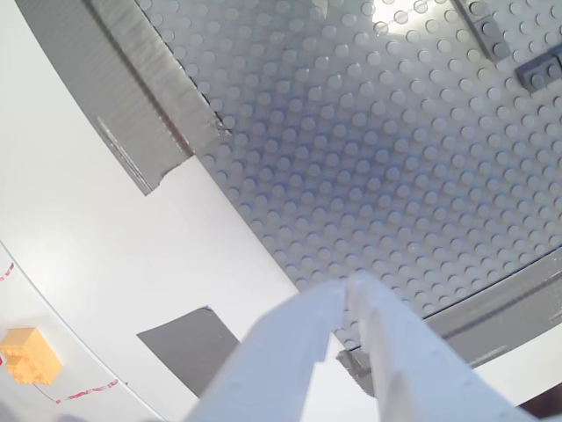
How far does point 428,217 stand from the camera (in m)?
0.182

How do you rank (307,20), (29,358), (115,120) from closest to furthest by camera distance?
(307,20) < (115,120) < (29,358)

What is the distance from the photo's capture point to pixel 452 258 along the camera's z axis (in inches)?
7.43

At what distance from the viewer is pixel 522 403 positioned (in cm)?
22.7

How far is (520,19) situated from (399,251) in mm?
104

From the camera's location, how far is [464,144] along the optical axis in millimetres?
168

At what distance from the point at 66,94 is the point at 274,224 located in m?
0.104

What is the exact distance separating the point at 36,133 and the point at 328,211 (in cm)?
13.4

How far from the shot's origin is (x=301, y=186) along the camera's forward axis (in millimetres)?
180

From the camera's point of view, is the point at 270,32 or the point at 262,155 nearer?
the point at 270,32

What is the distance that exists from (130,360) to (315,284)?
12.1cm

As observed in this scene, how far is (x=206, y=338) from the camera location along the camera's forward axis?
219 mm

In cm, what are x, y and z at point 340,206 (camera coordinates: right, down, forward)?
(1.2, 0.5, 18.2)

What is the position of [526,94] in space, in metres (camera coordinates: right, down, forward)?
(0.081, -0.036, 0.157)

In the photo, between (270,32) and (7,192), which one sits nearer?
(270,32)

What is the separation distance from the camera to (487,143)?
16.7 cm

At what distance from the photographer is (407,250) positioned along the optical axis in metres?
0.189

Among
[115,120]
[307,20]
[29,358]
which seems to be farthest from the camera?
[29,358]

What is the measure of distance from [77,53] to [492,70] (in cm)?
15.9

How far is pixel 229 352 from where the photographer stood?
8.74 inches

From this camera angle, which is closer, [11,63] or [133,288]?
[11,63]

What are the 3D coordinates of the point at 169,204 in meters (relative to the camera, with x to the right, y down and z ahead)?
(-0.056, 0.005, 0.190)

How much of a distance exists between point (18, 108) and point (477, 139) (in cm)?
19.6
